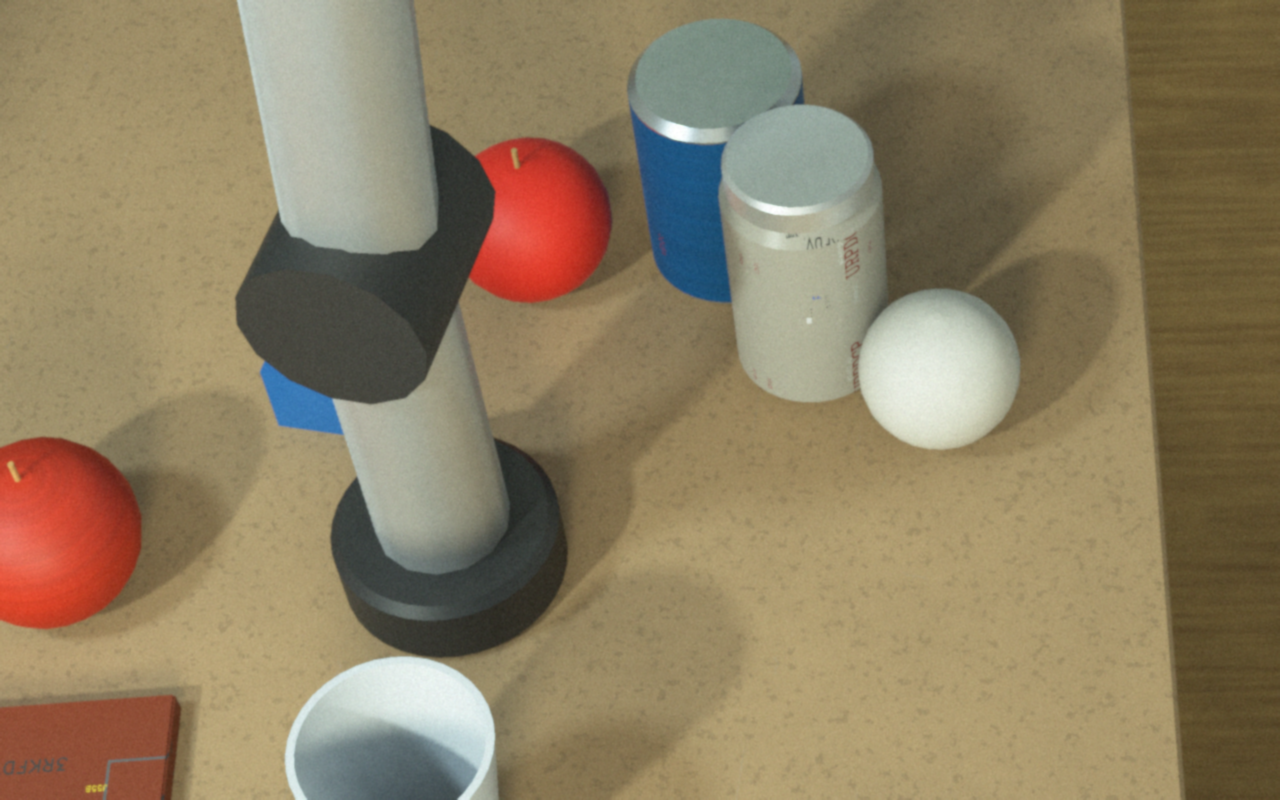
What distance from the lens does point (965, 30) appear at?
1254 millimetres

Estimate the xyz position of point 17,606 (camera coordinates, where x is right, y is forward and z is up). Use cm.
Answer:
(-25.0, 104.9, -8.3)

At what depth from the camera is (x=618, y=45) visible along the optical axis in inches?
50.17

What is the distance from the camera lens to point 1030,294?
1.146m

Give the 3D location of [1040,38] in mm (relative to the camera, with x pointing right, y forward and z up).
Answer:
(191, 1245, 172)

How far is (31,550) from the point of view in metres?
1.038

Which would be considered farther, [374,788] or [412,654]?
[412,654]

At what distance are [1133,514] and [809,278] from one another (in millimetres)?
165

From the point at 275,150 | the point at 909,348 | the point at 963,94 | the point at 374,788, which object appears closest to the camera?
the point at 275,150

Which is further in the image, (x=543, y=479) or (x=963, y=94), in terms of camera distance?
(x=963, y=94)

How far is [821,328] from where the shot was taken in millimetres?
1077

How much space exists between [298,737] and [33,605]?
171 millimetres

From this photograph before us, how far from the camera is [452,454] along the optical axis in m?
0.993

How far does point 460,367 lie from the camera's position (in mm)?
970

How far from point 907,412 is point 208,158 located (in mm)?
392

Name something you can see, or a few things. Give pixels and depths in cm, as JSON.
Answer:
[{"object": "ball", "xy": [939, 369], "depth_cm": 105.0}, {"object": "jar", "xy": [803, 249], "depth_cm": 103.9}]

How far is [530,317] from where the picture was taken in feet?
3.839

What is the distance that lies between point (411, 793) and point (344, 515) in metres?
0.128
